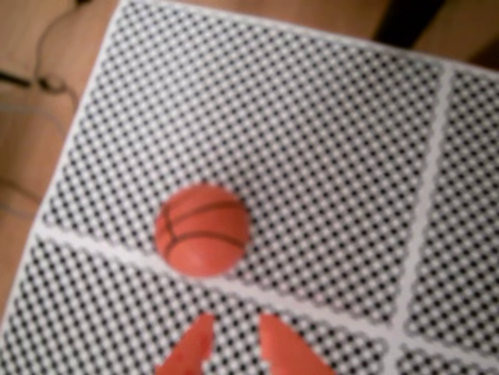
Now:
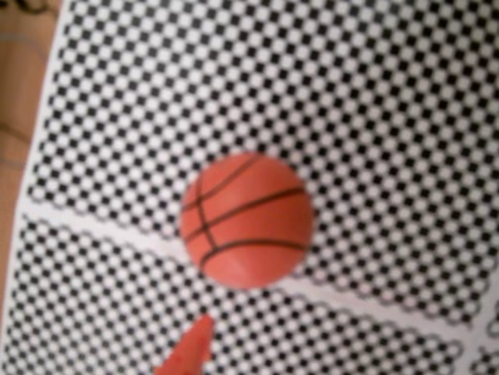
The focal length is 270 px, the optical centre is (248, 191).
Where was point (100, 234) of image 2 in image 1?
[93, 250]
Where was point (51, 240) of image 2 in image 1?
[55, 255]
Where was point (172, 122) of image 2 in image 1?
[158, 163]
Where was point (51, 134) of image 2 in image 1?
[66, 176]
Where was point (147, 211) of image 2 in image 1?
[133, 232]
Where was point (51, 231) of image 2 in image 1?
[56, 248]
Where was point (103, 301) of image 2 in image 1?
[90, 308]
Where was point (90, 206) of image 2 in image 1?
[89, 229]
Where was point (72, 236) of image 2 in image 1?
[72, 252]
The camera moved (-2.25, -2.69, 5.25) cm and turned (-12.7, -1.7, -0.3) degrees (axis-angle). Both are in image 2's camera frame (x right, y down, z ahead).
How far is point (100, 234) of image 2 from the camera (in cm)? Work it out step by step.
Match in image 1: (93, 250)
Lens distortion: small
Corrected for the turn = (93, 250) rotated by (12.7, 1.7, 0.3) degrees = (107, 188)
Disparity in y = 188 - 234 = -46 px
Pixels from centre = 188 - 191 = -3 px
Depth = (focal length · move down - pixels from centre · move ahead) / disparity = (270 · (-2.69) - (-3) · 5.25) / (-46) = (-726.3 - (-15.75)) / (-46) = -710.55 / (-46) = 15.4 cm
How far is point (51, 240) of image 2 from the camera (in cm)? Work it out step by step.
Match in image 1: (55, 255)
Lens distortion: small
Corrected for the turn = (55, 255) rotated by (12.7, 1.7, 0.3) degrees = (72, 192)
Disparity in y = 192 - 240 = -48 px
Pixels from centre = 192 - 191 = 1 px
Depth = (focal length · move down - pixels from centre · move ahead) / disparity = (270 · (-2.69) - 1 · 5.25) / (-48) = (-726.3 - 5.25) / (-48) = -731.55 / (-48) = 15.2 cm
